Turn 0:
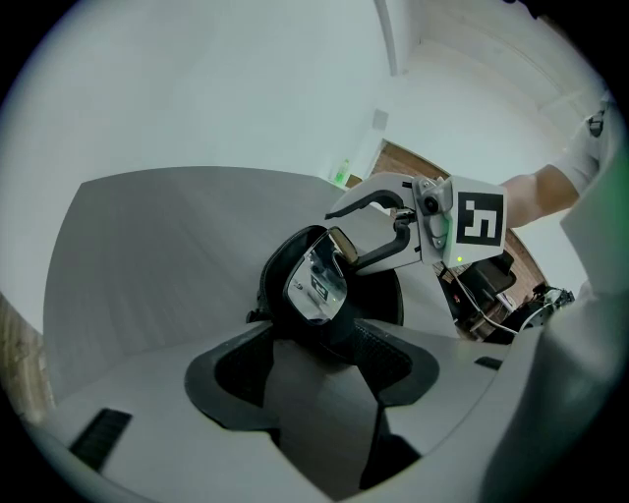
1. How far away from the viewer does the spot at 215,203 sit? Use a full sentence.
The distance from the camera to the spot at 215,203 is 23.7 cm.
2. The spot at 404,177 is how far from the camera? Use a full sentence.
The spot at 404,177 has a depth from the camera of 14.9 cm.
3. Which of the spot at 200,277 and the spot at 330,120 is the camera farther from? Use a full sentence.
Measured from the camera, the farther of the spot at 200,277 and the spot at 330,120 is the spot at 330,120.
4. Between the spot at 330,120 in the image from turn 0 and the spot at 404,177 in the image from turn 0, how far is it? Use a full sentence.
A string stretched from the spot at 404,177 in the image from turn 0 to the spot at 330,120 in the image from turn 0 would measure 92.3 cm.
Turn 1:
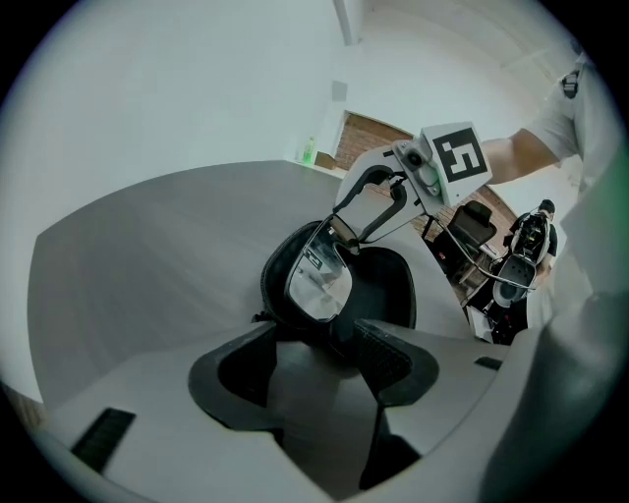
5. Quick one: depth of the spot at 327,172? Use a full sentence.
The estimated depth of the spot at 327,172 from the camera is 96.7 cm.
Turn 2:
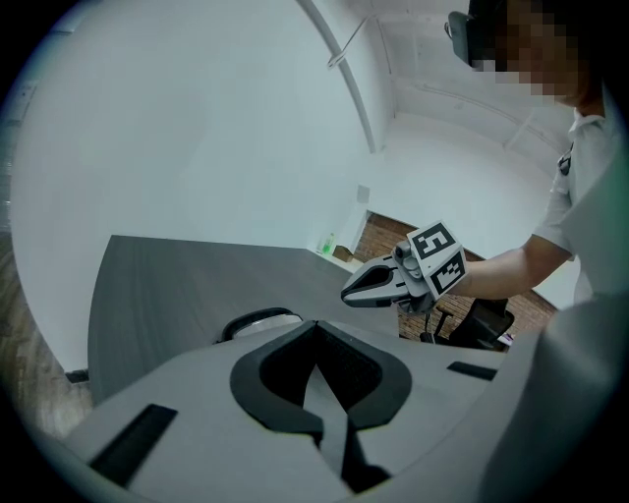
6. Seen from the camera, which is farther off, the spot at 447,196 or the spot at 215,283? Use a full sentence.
Checking the spot at 447,196 against the spot at 215,283, the farther from the camera turns out to be the spot at 447,196.
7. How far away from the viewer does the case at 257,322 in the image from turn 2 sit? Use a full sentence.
The case at 257,322 in the image from turn 2 is at a depth of 23.0 cm.
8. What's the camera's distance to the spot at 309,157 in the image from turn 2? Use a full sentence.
Relative to the camera, the spot at 309,157 in the image from turn 2 sits at a depth of 82.4 cm.
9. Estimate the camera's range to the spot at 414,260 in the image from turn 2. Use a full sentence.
In camera coordinates, the spot at 414,260 in the image from turn 2 has a depth of 19.3 cm.
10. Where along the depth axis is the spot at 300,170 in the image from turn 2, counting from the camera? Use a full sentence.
From where the picture was taken, the spot at 300,170 in the image from turn 2 is about 81.9 cm away.
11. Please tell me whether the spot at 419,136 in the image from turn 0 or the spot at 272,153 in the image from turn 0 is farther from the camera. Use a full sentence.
Of the spot at 419,136 in the image from turn 0 and the spot at 272,153 in the image from turn 0, the one sitting further away is the spot at 419,136 in the image from turn 0.
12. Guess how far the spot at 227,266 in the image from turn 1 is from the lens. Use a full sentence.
The distance from the camera to the spot at 227,266 in the image from turn 1 is 14.6 cm.
